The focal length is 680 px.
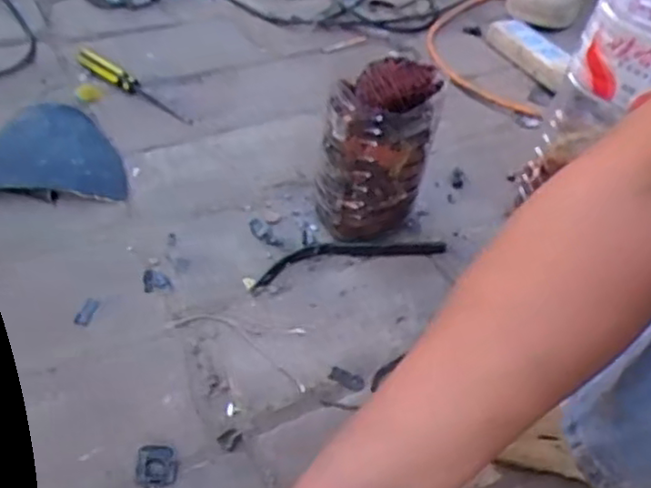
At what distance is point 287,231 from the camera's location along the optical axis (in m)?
0.664

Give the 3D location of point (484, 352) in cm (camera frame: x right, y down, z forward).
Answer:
(7.1, 4.9, 30.8)

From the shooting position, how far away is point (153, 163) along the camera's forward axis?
28.61 inches

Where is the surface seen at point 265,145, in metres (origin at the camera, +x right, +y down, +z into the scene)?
(-0.068, -0.112, 0.777)

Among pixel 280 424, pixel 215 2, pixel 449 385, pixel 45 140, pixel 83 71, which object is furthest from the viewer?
pixel 215 2

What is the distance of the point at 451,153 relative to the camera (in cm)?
78.3

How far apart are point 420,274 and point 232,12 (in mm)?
563

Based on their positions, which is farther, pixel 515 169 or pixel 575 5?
pixel 575 5

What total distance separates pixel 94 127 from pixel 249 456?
41.2cm

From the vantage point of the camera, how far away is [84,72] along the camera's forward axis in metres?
0.831

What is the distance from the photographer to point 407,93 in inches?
22.22

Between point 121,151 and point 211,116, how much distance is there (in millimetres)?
116

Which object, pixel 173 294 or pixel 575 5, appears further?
pixel 575 5

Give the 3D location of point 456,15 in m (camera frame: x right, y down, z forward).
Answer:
(0.198, -0.345, 1.034)

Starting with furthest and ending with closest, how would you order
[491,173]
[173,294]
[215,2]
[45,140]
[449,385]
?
[215,2] > [491,173] > [45,140] > [173,294] > [449,385]

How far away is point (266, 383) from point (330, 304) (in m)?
0.103

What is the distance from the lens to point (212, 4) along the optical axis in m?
1.014

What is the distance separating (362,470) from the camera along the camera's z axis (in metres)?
0.325

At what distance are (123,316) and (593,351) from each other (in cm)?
39.7

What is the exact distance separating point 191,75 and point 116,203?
0.255m

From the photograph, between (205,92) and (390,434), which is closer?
(390,434)

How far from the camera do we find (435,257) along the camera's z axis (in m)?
0.660

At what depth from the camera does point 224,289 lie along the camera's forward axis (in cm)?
60.2
